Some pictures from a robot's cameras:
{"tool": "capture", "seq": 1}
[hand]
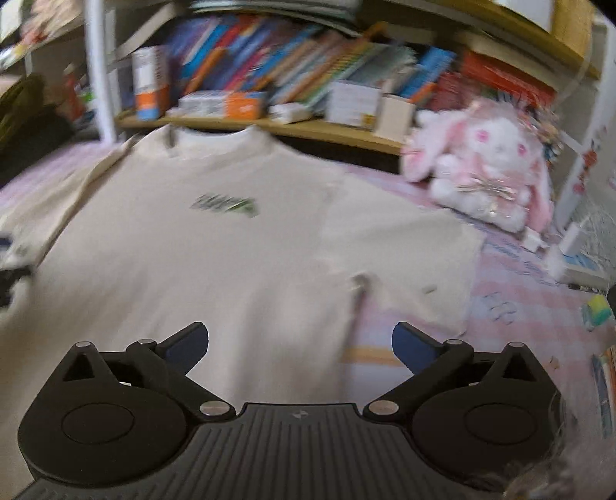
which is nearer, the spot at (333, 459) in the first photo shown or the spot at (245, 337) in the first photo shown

the spot at (333, 459) in the first photo shown

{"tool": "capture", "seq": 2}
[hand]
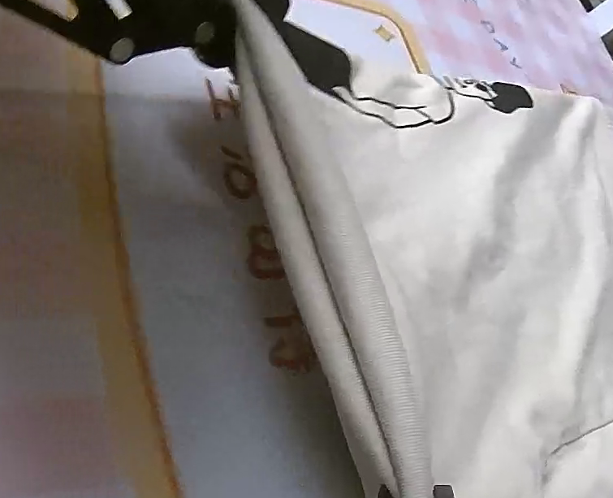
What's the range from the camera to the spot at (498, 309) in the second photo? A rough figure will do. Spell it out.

twenty-four centimetres

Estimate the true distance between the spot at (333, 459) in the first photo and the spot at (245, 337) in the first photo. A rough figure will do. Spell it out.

seventeen centimetres

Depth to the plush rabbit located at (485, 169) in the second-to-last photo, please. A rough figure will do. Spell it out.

thirty-one centimetres

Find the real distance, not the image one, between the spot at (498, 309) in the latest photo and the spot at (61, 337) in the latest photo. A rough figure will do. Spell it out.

seventeen centimetres

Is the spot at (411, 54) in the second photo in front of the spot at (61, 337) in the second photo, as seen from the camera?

no

